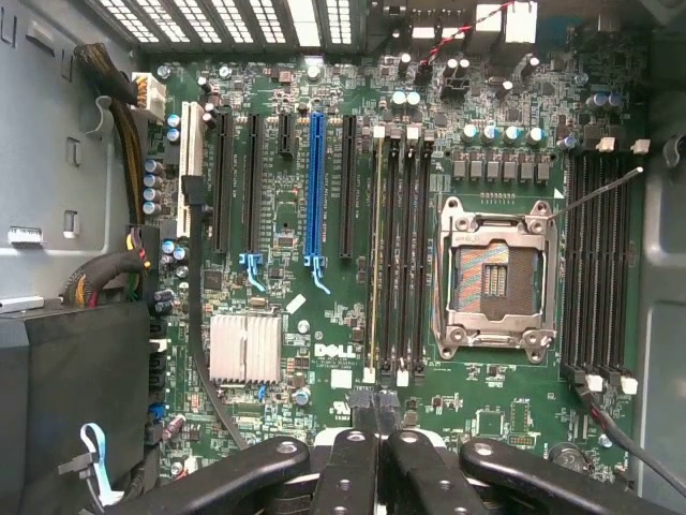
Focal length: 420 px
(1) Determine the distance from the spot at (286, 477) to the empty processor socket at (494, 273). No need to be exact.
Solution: 21 cm
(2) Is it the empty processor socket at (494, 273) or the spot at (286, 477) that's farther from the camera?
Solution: I'd go with the empty processor socket at (494, 273).
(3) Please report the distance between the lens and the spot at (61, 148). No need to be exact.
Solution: It's about 21 cm away.
